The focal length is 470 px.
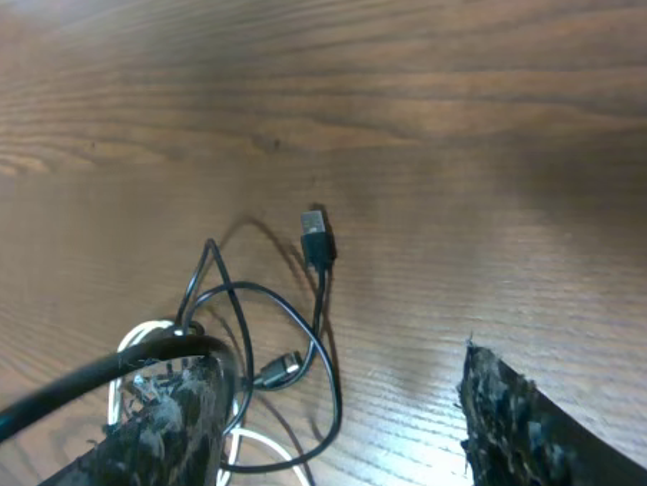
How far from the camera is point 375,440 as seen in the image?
217 millimetres

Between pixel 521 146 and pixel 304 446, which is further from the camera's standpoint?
pixel 304 446

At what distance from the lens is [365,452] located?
219 mm

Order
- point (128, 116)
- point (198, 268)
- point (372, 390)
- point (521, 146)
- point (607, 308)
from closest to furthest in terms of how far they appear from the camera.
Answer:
1. point (607, 308)
2. point (521, 146)
3. point (372, 390)
4. point (198, 268)
5. point (128, 116)

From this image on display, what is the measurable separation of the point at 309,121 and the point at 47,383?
29.7cm

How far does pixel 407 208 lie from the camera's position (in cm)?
22.1

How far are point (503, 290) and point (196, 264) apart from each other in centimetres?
18.4

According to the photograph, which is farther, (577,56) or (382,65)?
(382,65)

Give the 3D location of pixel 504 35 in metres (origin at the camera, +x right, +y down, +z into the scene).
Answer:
(0.081, -0.093, 0.205)

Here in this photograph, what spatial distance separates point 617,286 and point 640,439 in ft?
0.18

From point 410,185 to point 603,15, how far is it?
10.4 centimetres

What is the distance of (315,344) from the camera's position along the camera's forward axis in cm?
23.8

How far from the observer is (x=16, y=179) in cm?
43.7

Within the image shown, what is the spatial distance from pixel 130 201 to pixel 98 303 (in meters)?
0.08

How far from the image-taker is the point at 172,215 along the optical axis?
0.31 meters

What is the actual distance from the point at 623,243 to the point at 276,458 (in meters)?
0.19

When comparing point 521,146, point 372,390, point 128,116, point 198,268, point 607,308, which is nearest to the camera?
point 607,308

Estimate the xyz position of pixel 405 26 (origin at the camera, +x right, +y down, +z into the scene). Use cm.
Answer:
(4.2, -11.0, 23.2)

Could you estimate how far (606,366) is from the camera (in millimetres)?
171

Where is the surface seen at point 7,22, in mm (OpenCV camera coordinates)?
(-336, -235, 491)

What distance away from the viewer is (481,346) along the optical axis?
196 millimetres

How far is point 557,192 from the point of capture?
7.34 inches
